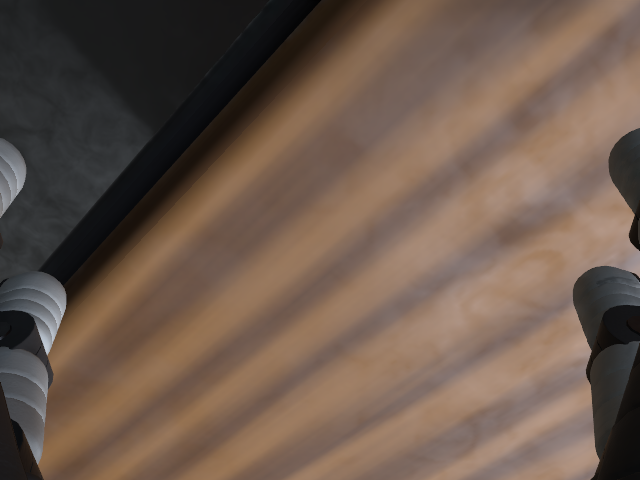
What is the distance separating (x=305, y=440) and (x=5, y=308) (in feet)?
0.828

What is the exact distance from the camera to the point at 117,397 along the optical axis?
32.9 cm

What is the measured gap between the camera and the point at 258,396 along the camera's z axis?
32.8 cm

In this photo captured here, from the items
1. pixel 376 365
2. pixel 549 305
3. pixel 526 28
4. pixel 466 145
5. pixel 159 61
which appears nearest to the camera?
pixel 526 28

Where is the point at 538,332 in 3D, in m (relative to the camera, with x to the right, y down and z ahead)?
(0.118, 0.050, 0.301)

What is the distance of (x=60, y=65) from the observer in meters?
1.060

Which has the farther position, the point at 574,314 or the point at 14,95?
the point at 14,95

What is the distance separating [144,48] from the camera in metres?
1.043

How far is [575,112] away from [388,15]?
0.091 metres

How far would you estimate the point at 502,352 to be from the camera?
1.014 feet

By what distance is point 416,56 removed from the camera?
227 millimetres

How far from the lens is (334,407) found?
0.332 metres

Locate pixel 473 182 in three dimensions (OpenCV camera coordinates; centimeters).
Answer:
(7.0, -2.6, 25.6)

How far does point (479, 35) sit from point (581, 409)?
9.13 inches

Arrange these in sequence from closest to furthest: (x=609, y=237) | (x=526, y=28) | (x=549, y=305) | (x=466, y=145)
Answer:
(x=526, y=28) → (x=466, y=145) → (x=609, y=237) → (x=549, y=305)

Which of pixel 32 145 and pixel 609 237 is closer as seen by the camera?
pixel 609 237

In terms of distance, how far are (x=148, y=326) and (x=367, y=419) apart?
0.463ft

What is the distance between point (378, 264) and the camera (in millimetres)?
279

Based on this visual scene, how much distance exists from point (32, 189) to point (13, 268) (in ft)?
0.746

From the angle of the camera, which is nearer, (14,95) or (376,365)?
(376,365)

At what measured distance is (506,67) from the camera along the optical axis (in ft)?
0.751

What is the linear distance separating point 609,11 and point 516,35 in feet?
0.117

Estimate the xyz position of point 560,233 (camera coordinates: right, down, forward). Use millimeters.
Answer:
(116, -3, 269)
